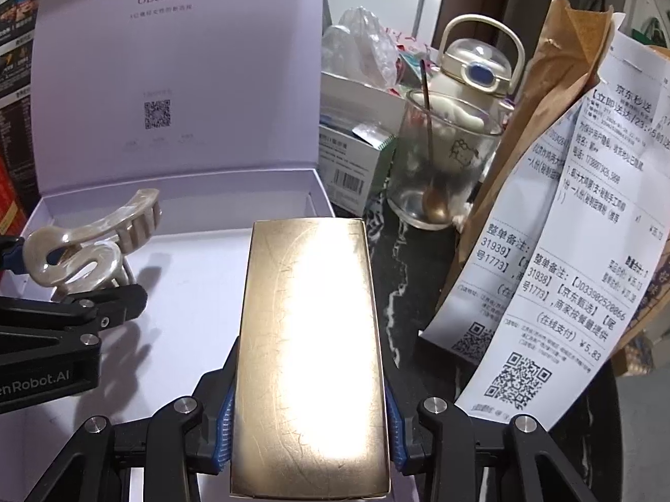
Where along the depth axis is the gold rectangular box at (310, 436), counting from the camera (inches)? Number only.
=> 3.1
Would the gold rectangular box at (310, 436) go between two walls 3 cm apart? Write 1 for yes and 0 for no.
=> 0
